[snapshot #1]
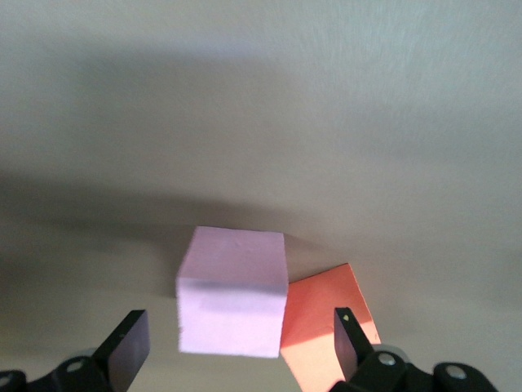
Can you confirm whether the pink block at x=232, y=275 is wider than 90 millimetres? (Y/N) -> N.
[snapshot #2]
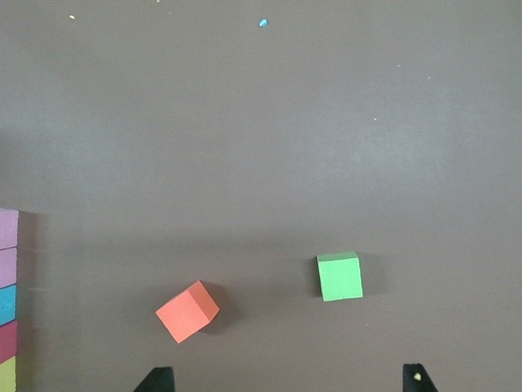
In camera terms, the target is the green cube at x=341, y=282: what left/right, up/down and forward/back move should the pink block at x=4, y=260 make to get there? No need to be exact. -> Right: 520 millimetres, down: 29 millimetres and back: 34 millimetres.
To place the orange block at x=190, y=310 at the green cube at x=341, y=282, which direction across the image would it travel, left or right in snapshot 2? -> Right.
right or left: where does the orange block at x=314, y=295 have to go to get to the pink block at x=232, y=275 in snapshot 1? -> Left.
